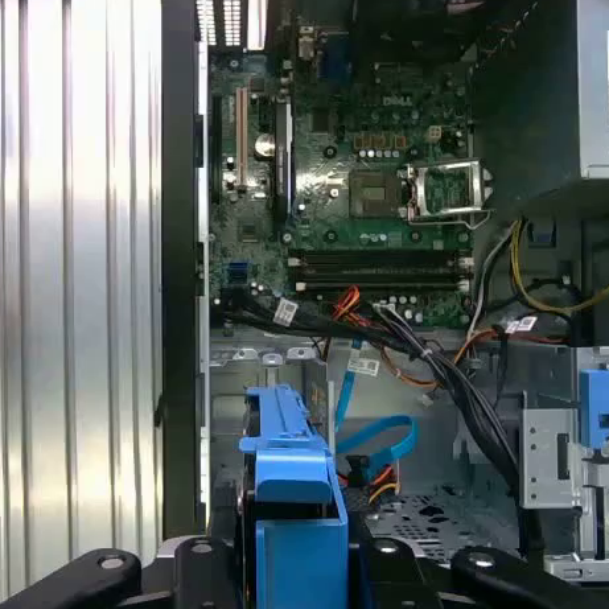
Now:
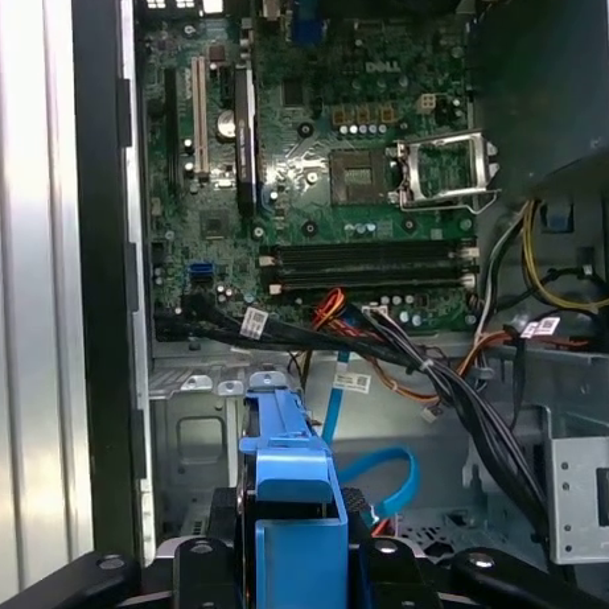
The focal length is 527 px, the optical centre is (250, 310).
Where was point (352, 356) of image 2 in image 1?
[363, 345]
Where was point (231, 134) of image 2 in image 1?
[267, 153]
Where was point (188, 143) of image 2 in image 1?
[230, 160]
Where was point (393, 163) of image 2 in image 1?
[403, 183]
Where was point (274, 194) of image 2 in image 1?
[301, 206]
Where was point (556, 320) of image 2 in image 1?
[534, 318]
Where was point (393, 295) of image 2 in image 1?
[399, 295]
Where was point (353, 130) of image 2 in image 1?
[370, 154]
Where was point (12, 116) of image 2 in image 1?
[77, 131]
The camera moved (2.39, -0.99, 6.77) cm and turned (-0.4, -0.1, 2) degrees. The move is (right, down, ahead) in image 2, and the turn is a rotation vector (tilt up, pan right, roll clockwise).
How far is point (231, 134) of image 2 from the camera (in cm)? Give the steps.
Same point in image 1: (267, 153)
Lens distortion: small
Without the rotation = (267, 153) rotated by (0.4, 0.1, -2) degrees = (262, 148)
Parallax in x = 262 - 231 = 31 px
Pixels from centre = 262 - 250 = 12 px
Depth = (focal length · move right - pixels from centre · move ahead) / parallax = (527 · 2.39 - 12 · 6.77) / 31 = (1259.53 - 81.24) / 31 = 1178.29 / 31 = 38.0 cm
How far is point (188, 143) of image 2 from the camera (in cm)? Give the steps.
Same point in image 1: (230, 160)
Lens distortion: small
Without the rotation = (230, 160) rotated by (0.4, 0.1, -2) degrees = (226, 157)
Parallax in x = 226 - 188 = 38 px
Pixels from centre = 226 - 250 = -24 px
Depth = (focal length · move right - pixels from centre · move ahead) / parallax = (527 · 2.39 - (-24) · 6.77) / 38 = (1259.53 - (-162.48)) / 38 = 1422.01 / 38 = 37.4 cm
